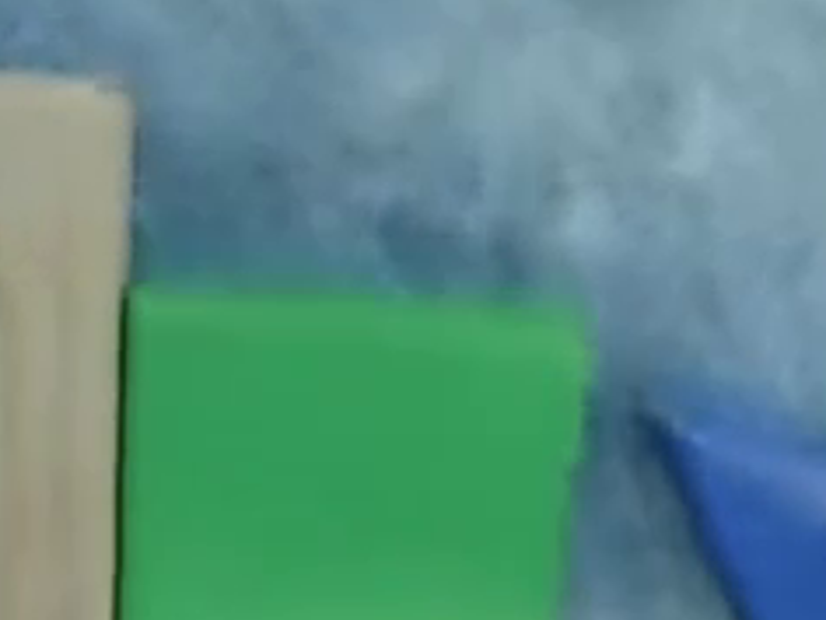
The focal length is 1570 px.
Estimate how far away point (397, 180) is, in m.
0.123
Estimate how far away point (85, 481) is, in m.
0.123
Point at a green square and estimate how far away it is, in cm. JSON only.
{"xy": [351, 467], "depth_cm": 12.1}
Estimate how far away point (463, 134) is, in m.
0.122
